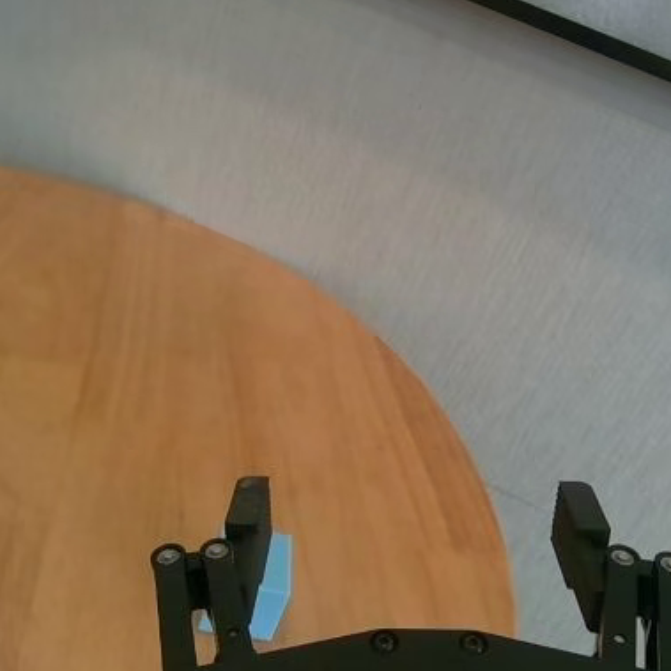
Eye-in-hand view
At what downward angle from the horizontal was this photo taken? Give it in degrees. 30
